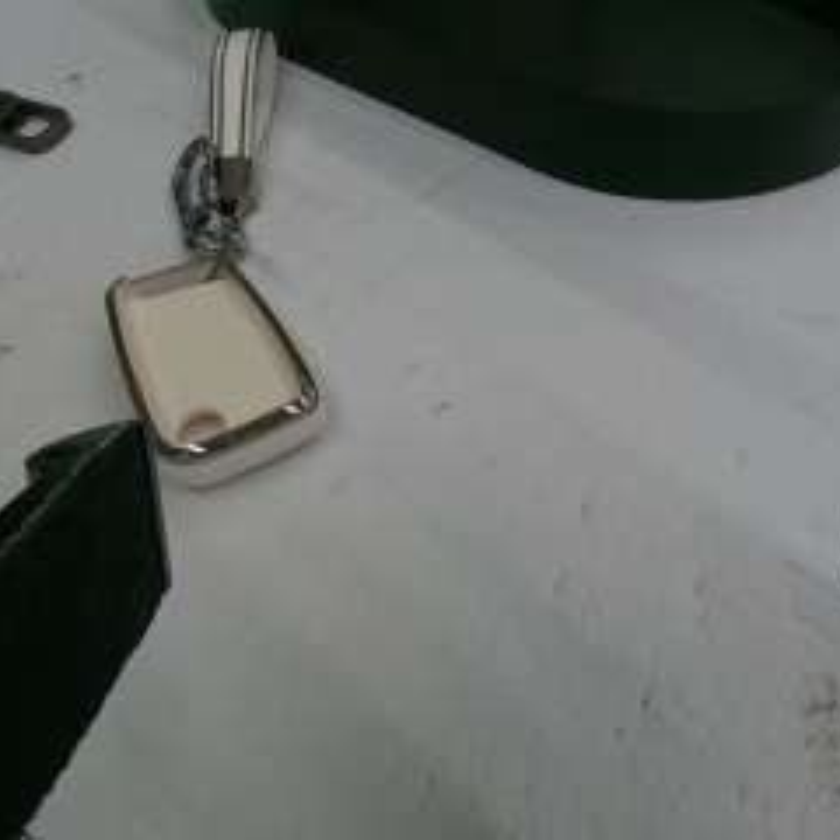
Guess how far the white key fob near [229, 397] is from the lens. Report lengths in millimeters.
Depth: 180 mm.
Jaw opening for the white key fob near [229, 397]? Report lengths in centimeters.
That'd be about 3.9 cm.
